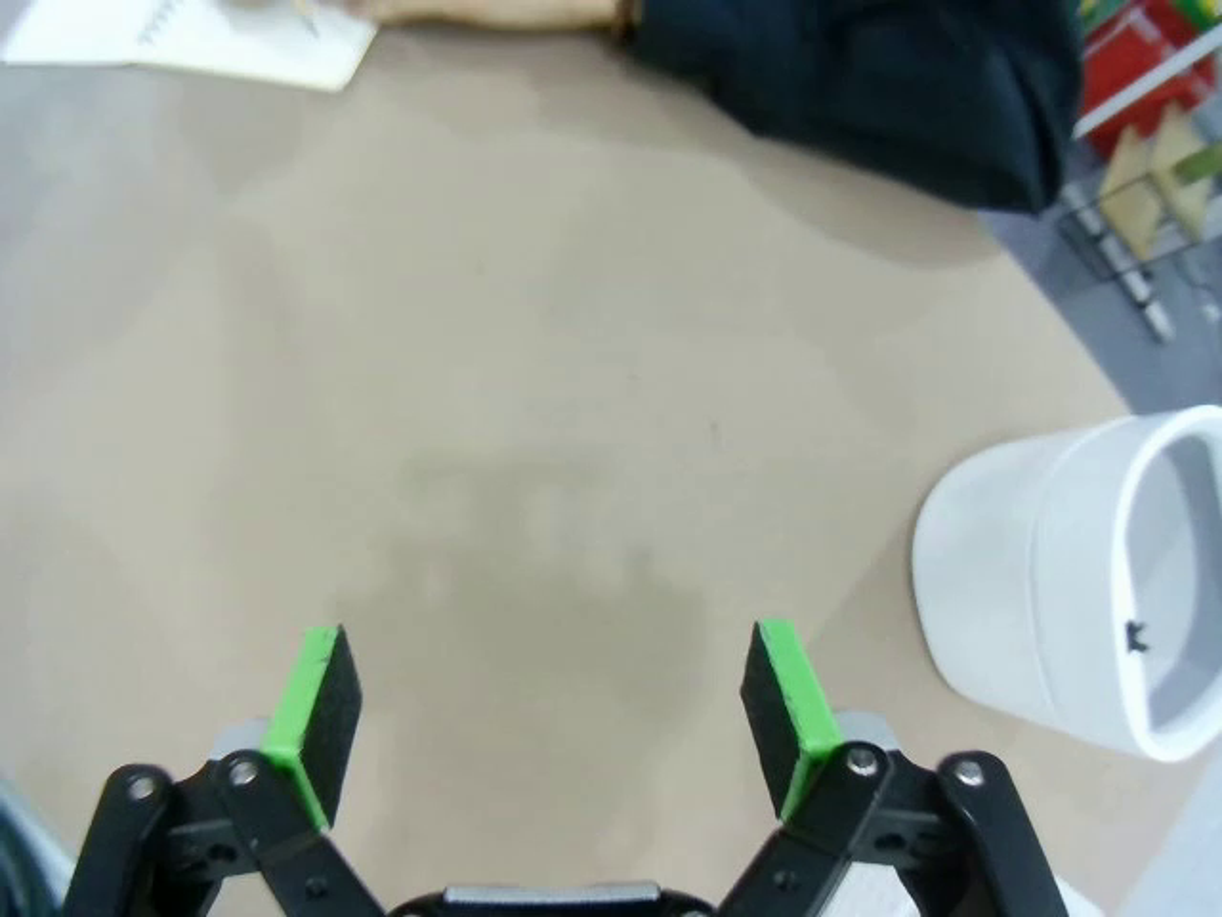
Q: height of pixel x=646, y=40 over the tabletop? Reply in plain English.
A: Its height is 0.9 inches.
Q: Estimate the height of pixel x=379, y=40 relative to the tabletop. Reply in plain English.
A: It's 0.0 inches up.
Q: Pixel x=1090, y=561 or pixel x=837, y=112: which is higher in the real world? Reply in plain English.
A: Pixel x=1090, y=561 is higher.
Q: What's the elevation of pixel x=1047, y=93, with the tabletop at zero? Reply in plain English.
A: It's 3.0 inches up.
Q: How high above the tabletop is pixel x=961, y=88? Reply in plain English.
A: Its height is 2.6 inches.
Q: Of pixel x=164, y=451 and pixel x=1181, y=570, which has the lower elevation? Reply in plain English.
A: It's pixel x=164, y=451.
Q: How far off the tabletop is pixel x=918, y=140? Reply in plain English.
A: Its height is 1.5 inches.
